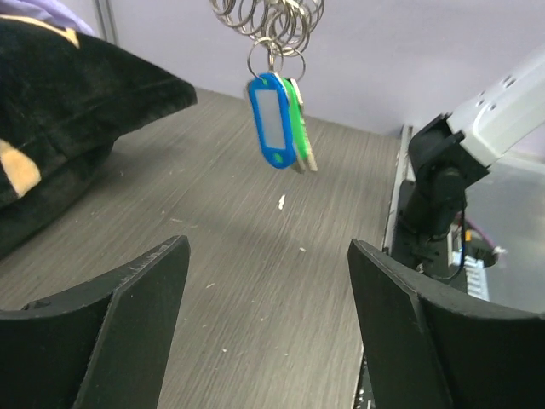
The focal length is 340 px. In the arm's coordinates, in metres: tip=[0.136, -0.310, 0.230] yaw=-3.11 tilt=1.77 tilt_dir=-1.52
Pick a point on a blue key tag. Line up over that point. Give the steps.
Blue key tag: pixel (267, 93)
Going straight down, the gripper lands: below the image
Offset right in the image ≈ -0.004 m
Offset up in the image ≈ 0.055 m
Image right, in the arm's axes = (cos(yaw), sin(yaw)) = (cos(-3.11), sin(-3.11)) = (-1.000, -0.032)
Image up, in the arm's axes = (-sin(yaw), cos(yaw)) = (0.032, -1.000)
Move = offset right · image right + offset up · image up = -0.004 · (-1.000, -0.032) + 0.055 · (0.032, -1.000) = (0.006, -0.055) m
Goal = tip + move = (0.136, -0.310) + (0.006, -0.055) = (0.142, -0.365) m
Distance to move = √(0.006² + (-0.055)²) = 0.055 m
Lined up before moving (within 0.02 m)? 0.055 ≥ 0.02, so no
